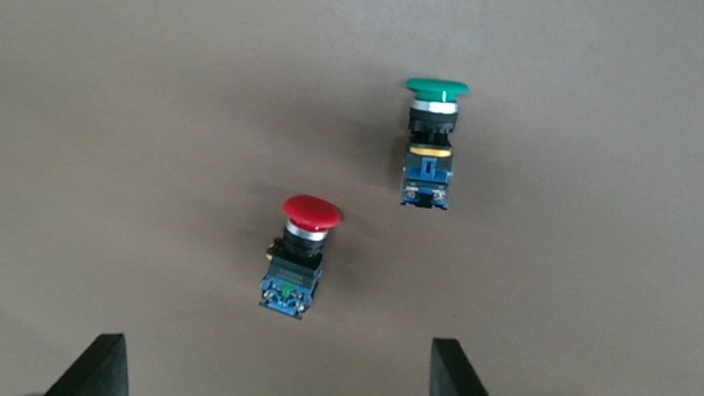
Suppose a detector swapped the horizontal pixel positions of the red button seen at (309, 213) and the green-capped button seen at (431, 90), with x growing rightward. Would the x-value it gives the red button seen at (309, 213) be too large or too small? too large
If the robot visits the green-capped button seen at (431, 90) first and then the red button seen at (309, 213), which way does it travel between them, left or right? left
